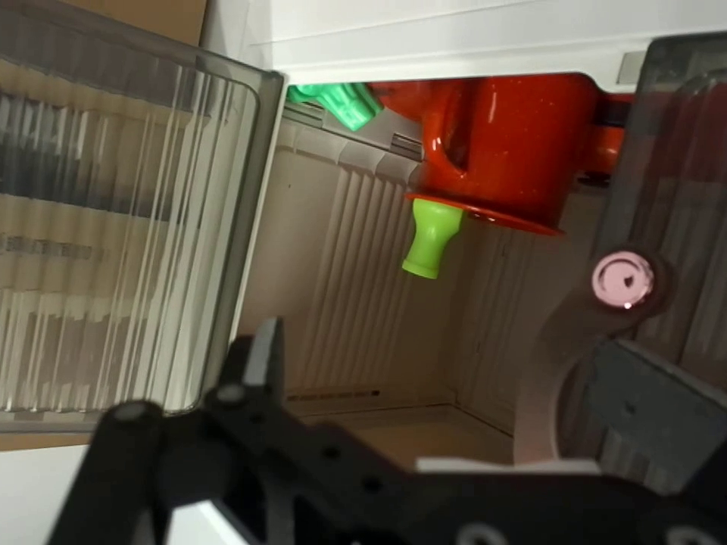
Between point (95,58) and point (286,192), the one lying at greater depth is point (286,192).
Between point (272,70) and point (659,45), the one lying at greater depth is point (272,70).
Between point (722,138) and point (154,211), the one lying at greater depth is point (154,211).
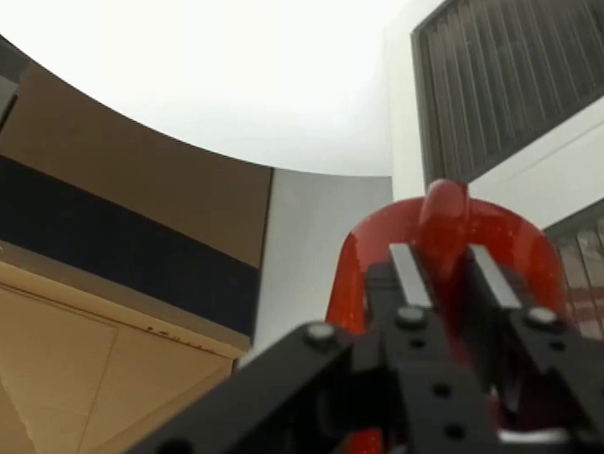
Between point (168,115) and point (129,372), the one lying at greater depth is point (129,372).
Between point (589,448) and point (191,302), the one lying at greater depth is point (191,302).
